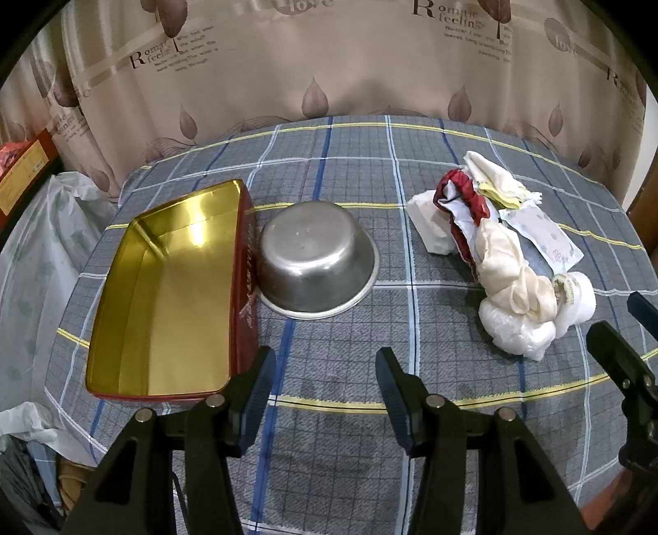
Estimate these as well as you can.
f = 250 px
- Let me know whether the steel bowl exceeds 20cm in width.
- No
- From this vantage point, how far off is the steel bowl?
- Approx. 19.9cm
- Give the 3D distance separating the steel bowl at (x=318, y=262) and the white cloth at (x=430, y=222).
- Approx. 11.9cm
